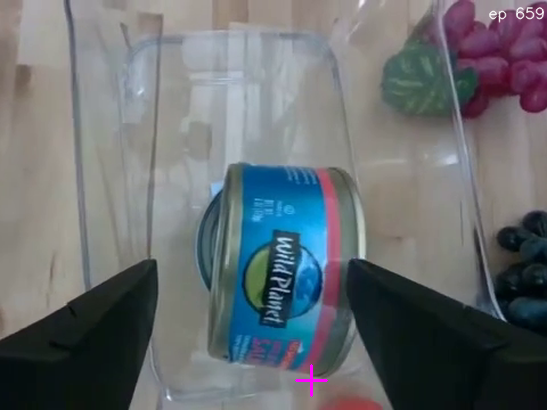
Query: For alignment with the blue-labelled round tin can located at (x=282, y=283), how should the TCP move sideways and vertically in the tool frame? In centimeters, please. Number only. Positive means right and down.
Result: [0.9, 0.6]
